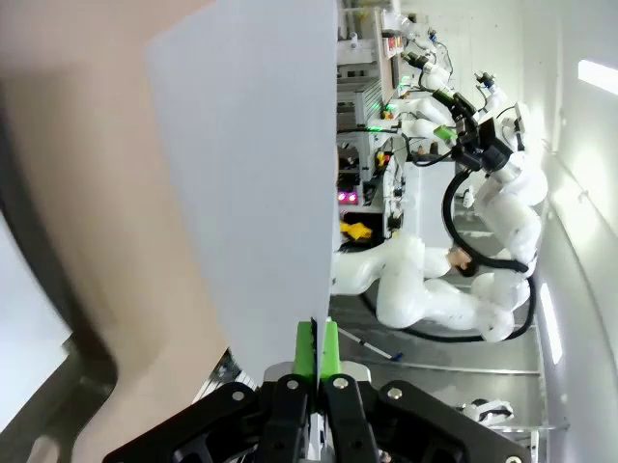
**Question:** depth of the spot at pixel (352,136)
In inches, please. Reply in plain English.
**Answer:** Along the camera's viewing axis, the spot at pixel (352,136) is 89.6 in out.

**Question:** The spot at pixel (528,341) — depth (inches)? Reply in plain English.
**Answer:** The range from the camera to the spot at pixel (528,341) is 130.6 in.

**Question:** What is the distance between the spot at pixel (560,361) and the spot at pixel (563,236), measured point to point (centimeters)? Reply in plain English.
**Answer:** The estimated distance from the spot at pixel (563,236) to the spot at pixel (560,361) is 129.8 cm.

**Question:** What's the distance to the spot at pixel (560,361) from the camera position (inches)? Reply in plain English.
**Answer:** Relative to the camera, the spot at pixel (560,361) sits at a depth of 106.3 in.

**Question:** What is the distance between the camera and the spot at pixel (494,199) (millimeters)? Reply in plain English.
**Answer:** Looking through the camera, the spot at pixel (494,199) is about 647 mm away.

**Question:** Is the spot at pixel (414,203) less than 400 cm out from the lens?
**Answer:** Yes

